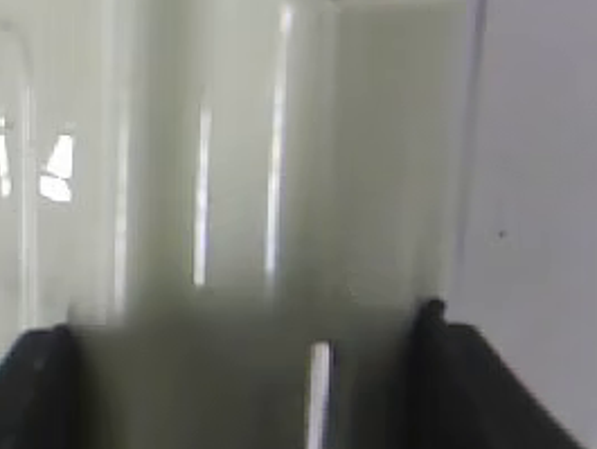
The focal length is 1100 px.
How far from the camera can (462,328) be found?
0.371ft

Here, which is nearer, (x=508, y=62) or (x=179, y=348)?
(x=179, y=348)

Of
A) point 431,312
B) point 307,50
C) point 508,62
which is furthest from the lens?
point 508,62

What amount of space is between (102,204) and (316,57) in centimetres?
2.6

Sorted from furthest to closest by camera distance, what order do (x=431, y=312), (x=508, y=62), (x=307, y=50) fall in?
1. (x=508, y=62)
2. (x=431, y=312)
3. (x=307, y=50)

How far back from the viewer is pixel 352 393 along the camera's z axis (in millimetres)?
101

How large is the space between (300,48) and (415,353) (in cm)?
3.5

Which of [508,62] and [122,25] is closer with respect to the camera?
[122,25]

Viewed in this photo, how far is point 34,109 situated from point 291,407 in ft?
0.131

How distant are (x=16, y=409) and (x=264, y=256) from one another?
0.025 meters

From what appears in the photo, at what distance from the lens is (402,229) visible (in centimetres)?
10.1

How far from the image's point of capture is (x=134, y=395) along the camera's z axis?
0.339 ft

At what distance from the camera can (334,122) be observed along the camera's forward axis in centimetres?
9.2

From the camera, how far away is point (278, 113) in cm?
9.2

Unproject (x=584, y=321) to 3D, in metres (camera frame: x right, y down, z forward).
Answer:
(0.043, 0.014, 0.170)

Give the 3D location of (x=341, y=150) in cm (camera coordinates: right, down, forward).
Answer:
(0.4, -0.6, 9.3)

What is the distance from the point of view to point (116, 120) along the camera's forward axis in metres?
0.100

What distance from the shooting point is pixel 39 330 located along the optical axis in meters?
0.109

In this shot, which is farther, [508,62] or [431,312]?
[508,62]

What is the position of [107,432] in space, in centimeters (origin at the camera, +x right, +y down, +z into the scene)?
(-1.8, 2.0, 10.6)

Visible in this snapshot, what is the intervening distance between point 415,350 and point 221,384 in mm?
21

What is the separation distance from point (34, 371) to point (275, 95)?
3.4 cm

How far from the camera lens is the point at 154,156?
9.8 cm
